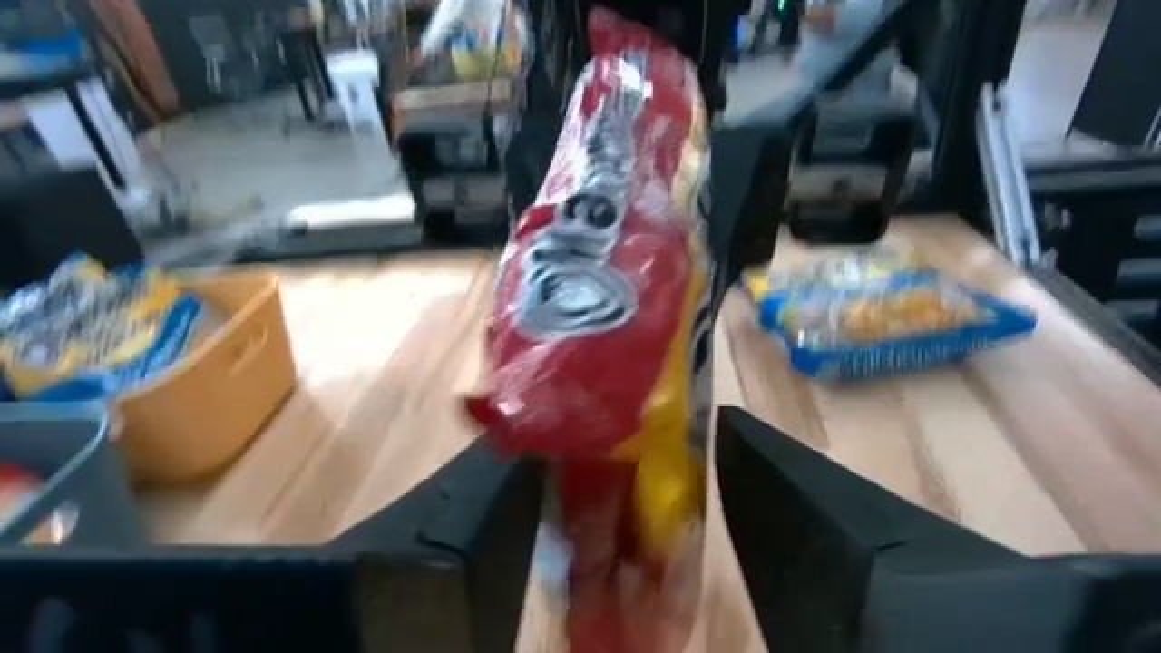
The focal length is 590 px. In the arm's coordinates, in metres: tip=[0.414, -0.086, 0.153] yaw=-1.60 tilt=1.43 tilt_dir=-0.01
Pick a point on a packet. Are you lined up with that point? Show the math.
Packet: pixel (599, 311)
Where the gripper would land if it went straight down: (639, 434)
Error right in the picture ≈ -0.004 m
Error up in the picture ≈ -0.021 m, after correcting for the viewing angle (in raw pixels, the point is above the landing spot)
Picture right, in the arm's axes = (cos(yaw), sin(yaw)) = (cos(-1.60), sin(-1.60)) = (-0.029, -1.000)
Picture up, in the arm's axes = (-sin(yaw), cos(yaw)) = (1.000, -0.029)
Move = error right × picture right + error up × picture up = -0.004 × (-0.029, -1.000) + (-0.021) × (1.000, -0.029) = (-0.021, 0.005) m
Goal = tip + move = (0.414, -0.086) + (-0.021, 0.005) = (0.393, -0.081) m
Length of the move = √((-0.021)² + 0.005²) = 0.022 m
Lined up (within 0.02 m)? 0.022 ≥ 0.02, so no
